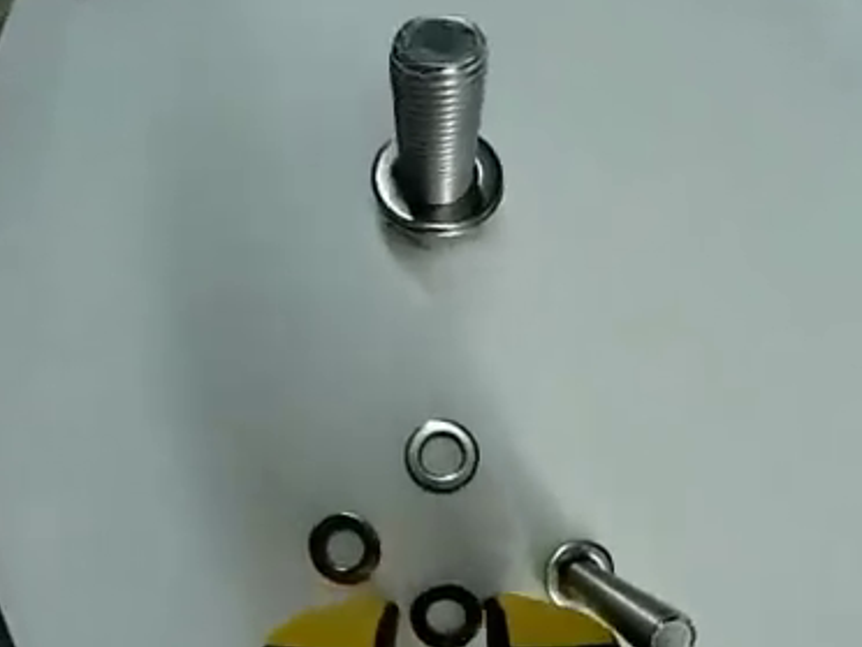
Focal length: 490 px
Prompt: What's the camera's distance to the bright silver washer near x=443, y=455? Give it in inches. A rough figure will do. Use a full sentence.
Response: Along the camera's viewing axis, the bright silver washer near x=443, y=455 is 5 inches out.

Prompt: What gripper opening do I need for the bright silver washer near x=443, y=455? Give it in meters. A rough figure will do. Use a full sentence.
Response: For the bright silver washer near x=443, y=455, the width is 0.02 meters.

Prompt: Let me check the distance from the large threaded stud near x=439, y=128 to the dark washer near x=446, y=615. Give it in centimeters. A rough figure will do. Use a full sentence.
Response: distance from the large threaded stud near x=439, y=128 to the dark washer near x=446, y=615 is roughly 12 centimeters

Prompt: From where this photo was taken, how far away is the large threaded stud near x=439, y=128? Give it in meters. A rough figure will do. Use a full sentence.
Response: From the viewpoint of this photo, the large threaded stud near x=439, y=128 is 0.09 meters away.

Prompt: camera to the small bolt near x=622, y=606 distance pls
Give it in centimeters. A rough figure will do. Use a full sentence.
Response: In camera coordinates, the small bolt near x=622, y=606 has a depth of 8 centimeters.

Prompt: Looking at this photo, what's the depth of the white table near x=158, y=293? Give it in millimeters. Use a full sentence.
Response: The range from the camera to the white table near x=158, y=293 is 140 millimeters.

